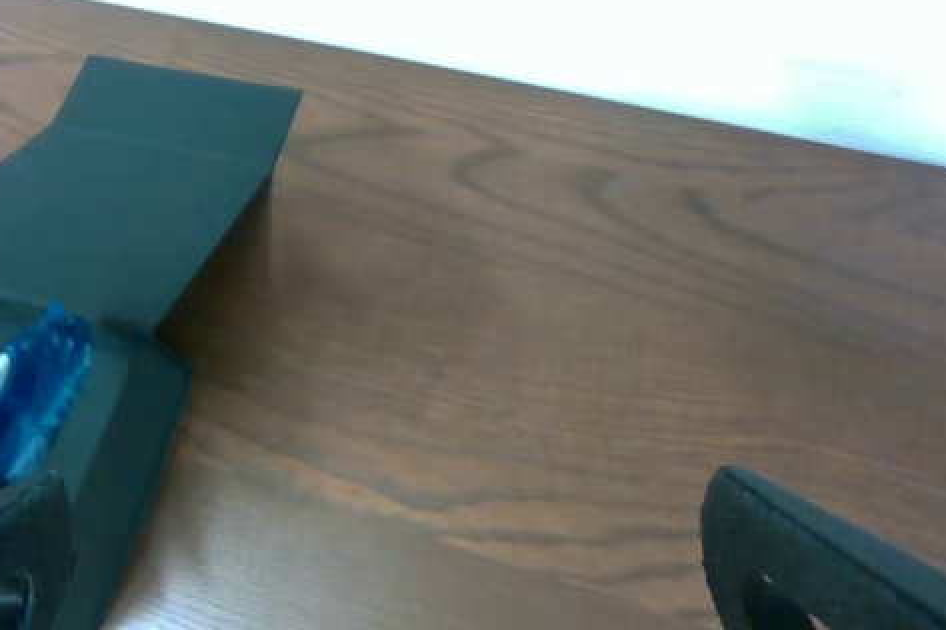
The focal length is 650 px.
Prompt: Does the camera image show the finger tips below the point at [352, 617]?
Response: No

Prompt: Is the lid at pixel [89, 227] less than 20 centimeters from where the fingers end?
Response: No

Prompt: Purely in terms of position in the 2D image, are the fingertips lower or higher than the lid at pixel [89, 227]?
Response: Lower

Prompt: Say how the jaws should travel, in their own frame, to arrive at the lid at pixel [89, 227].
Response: Left: 20.8 centimeters; down: 8.3 centimeters; forward: 36.1 centimeters

